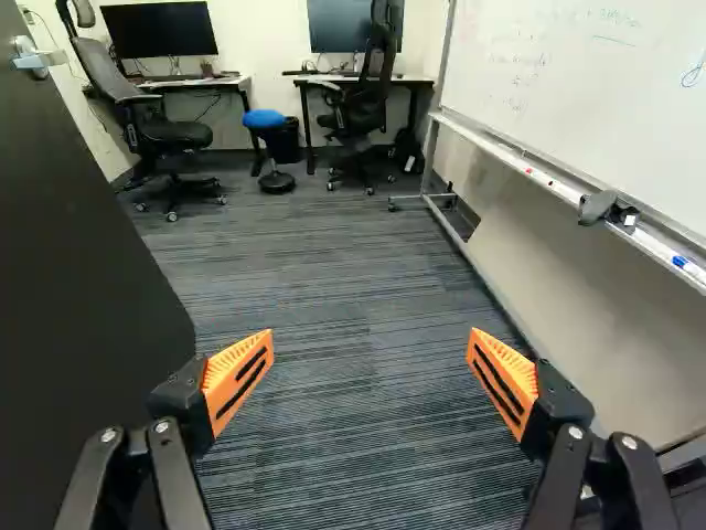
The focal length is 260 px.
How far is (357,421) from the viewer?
918 millimetres

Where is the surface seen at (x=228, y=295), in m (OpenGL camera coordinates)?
(-0.699, -0.101, -1.367)

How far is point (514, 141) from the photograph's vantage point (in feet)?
3.341

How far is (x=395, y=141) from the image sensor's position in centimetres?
289.6

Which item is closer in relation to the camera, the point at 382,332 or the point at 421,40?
the point at 382,332

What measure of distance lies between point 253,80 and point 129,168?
1496 millimetres

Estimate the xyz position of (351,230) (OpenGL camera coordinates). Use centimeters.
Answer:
(-7.9, 32.7, -186.4)

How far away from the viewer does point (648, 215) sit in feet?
2.034

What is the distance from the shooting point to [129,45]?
2.044 metres

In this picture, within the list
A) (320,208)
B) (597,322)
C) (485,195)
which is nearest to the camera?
(597,322)

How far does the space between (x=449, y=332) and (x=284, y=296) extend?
0.842 meters

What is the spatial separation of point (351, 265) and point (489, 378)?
1424mm

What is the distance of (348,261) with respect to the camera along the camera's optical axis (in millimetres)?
1596

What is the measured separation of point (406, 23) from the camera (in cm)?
244.0

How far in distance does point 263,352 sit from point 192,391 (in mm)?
63

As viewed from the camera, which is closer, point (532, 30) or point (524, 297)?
point (532, 30)

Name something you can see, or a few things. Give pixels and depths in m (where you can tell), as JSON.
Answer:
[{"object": "dark door", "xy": [76, 277]}, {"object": "blue-topped stool", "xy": [263, 118], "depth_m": 1.928}, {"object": "wheeled whiteboard", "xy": [585, 88], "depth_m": 0.735}]

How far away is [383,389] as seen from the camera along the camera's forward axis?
1.007 m
